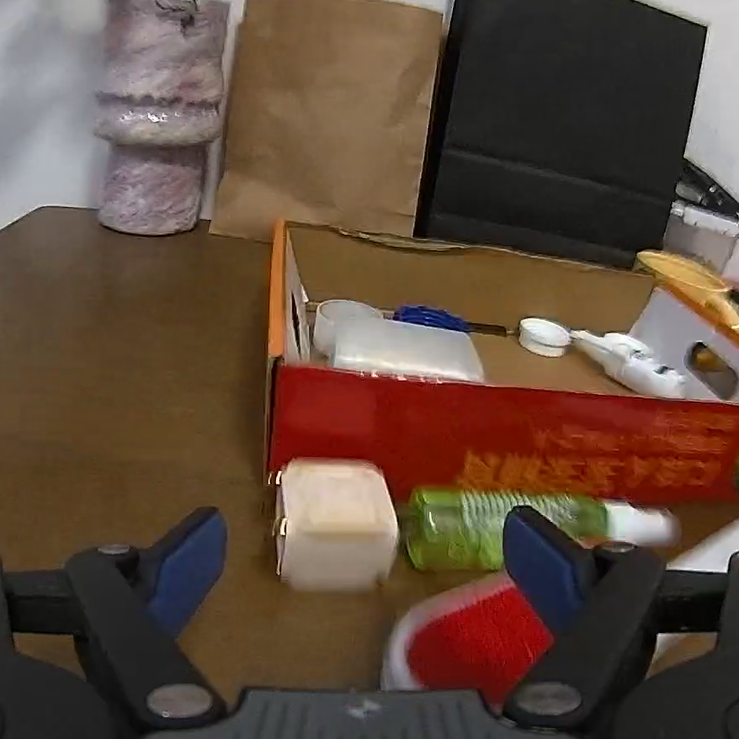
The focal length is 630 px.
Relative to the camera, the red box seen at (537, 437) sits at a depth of 284 millimeters.
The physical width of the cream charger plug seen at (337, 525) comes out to 46 millimeters.
